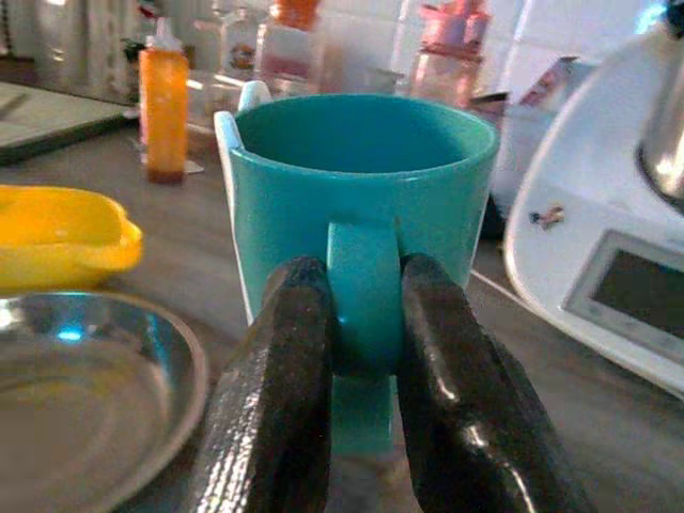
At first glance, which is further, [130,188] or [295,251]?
[130,188]

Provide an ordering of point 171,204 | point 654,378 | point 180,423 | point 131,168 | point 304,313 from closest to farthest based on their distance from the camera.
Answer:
point 304,313 → point 180,423 → point 654,378 → point 171,204 → point 131,168

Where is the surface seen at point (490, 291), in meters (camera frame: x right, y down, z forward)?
(0.144, 0.040, 0.416)

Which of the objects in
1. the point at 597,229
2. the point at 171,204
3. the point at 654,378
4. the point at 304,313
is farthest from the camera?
the point at 171,204

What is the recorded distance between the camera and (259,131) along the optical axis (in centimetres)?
14.9

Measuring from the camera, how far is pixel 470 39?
0.45 meters

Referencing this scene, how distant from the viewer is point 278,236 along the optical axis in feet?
0.36

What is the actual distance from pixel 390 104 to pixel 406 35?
0.57 metres

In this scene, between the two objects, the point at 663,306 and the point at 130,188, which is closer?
the point at 663,306

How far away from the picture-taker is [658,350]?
1.014 ft

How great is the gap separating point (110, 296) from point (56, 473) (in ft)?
0.33

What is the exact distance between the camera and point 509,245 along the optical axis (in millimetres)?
383

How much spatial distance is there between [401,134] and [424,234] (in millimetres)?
74

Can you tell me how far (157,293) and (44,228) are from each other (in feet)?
0.32

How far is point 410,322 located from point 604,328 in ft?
1.05

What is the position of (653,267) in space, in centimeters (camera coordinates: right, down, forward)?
(24.1, 1.4, 33.1)

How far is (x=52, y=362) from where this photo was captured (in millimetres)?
237

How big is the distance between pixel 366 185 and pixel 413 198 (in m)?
0.01

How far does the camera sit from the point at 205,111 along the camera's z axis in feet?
2.00

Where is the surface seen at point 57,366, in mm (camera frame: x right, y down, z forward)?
(-154, 64, 236)

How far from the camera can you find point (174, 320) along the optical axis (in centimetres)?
25.0

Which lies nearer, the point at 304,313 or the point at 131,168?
the point at 304,313

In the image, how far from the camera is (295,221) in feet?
0.34
